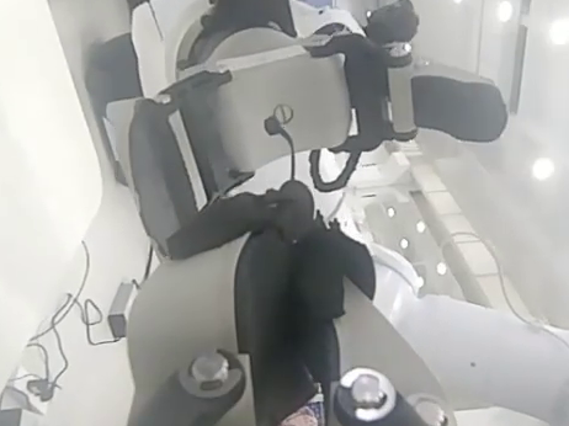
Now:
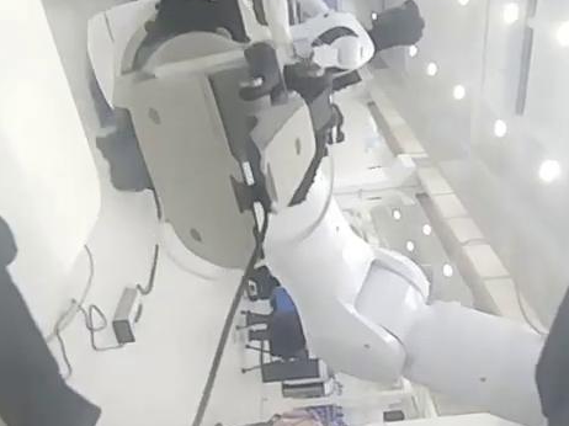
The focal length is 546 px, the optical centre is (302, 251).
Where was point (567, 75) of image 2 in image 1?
[561, 73]
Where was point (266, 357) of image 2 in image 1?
hidden
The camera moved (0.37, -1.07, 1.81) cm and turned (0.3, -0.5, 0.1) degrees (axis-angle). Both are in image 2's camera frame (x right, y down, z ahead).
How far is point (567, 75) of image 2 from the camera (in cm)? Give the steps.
Same point in image 1: (561, 73)
Lens distortion: small
With the camera's turn undone = (561, 73) rotated by (-0.3, 0.5, -0.1) degrees = (566, 75)
Parallax in x = 566 - 567 = -1 px, too small to triangulate
Depth ≈ 506.7 cm
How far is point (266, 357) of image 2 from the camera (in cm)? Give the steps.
Same point in image 1: hidden, so can't triangulate
Depth ≈ 540.2 cm
